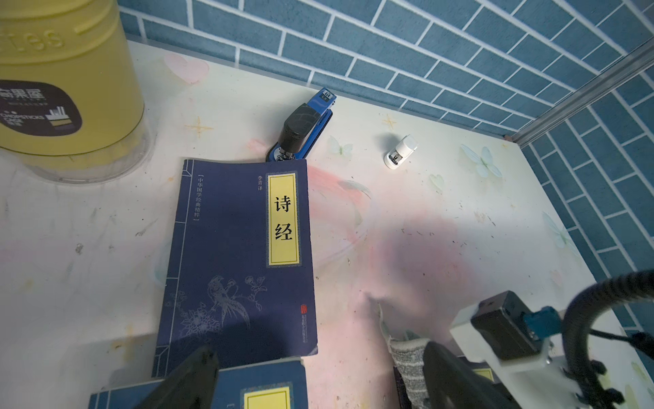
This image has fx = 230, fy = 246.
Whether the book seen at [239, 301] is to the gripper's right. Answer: no
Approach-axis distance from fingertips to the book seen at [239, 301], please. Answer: About 8.9 cm.
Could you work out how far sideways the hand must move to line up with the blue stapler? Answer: 1.6 cm left or so.
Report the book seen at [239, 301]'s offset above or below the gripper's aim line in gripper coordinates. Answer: Move 6.7 cm down.
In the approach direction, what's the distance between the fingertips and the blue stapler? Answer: 21.0 cm or so.
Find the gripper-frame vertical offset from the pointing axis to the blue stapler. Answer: Move 6.0 cm up.
